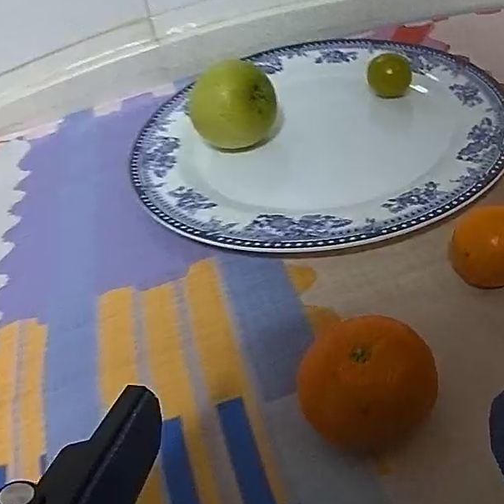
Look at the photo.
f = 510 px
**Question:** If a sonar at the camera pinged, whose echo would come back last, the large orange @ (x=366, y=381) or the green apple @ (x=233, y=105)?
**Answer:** the green apple

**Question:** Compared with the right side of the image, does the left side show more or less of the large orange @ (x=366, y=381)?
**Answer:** less

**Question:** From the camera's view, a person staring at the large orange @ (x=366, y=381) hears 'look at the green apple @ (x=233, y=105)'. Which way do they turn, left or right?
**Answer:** left

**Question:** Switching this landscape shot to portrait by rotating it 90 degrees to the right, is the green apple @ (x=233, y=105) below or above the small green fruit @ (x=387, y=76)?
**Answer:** above

